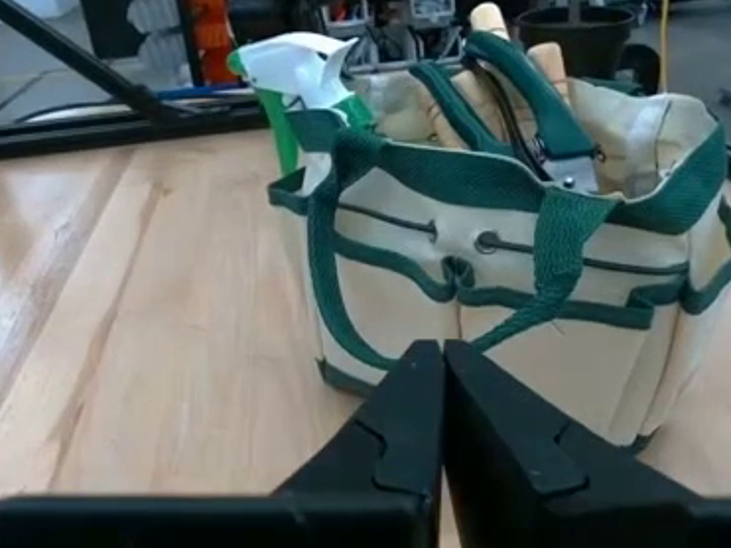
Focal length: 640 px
Point (479, 340) to point (532, 24), how far? Answer in a sentence. A string stretched from point (479, 340) to point (532, 24) would measure 55.0cm.
What's the camera depth reading for point (479, 340)? Answer in a sentence. The estimated depth of point (479, 340) from the camera is 20.4cm.
Give an estimate of the distance between point (343, 432) and point (676, 409). Answer in a sentence. Going straight from point (343, 432) to point (676, 409) covers 29.0cm.
